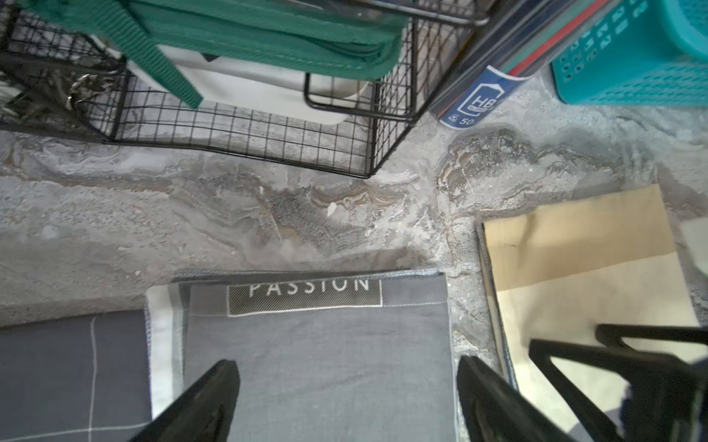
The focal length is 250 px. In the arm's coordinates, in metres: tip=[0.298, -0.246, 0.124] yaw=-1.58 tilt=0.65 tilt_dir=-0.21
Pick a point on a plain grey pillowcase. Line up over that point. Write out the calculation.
Plain grey pillowcase: at (318, 337)
Where the gripper would land: (329, 313)
Error right in the picture ~ -0.009 m
Error up in the picture ~ -0.018 m
Picture right, in the arm's axes = (cos(yaw), sin(yaw)) = (cos(-1.58), sin(-1.58)) = (-0.009, -1.000)
Picture up, in the arm's axes = (-sin(yaw), cos(yaw)) = (1.000, -0.009)
Move = error right * picture right + error up * picture up = -0.009 * (-0.009, -1.000) + (-0.018) * (1.000, -0.009) = (-0.018, 0.009) m
New position = tip + move = (0.298, -0.246) + (-0.018, 0.009) = (0.280, -0.237) m
Distance to move = sqrt((-0.018)**2 + 0.009**2) = 0.02012 m
Already lined up (within 0.02 m)? 0.02012 >= 0.02, so no
